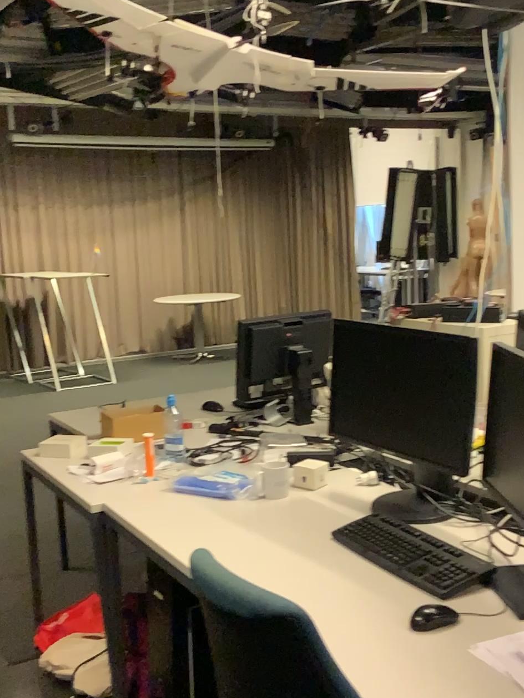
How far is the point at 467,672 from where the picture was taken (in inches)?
62.4

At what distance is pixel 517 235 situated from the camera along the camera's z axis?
4.74 metres

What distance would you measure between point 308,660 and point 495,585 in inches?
26.1

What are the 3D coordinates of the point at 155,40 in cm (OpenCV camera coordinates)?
(-35, -101, 291)

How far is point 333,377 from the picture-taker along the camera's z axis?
2.66m

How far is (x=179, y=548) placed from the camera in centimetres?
234

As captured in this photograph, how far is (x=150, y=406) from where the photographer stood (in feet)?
11.9

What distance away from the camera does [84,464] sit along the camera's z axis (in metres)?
3.04

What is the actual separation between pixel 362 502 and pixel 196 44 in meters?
1.57

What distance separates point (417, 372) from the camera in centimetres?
237

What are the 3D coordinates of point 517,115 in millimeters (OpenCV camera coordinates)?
(1304, -1196, 4494)

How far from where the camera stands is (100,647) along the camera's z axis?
304 cm

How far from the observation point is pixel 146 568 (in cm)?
257

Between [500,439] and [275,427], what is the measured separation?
5.11 ft

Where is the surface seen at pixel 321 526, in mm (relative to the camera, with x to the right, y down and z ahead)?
(160, 479, 2376)
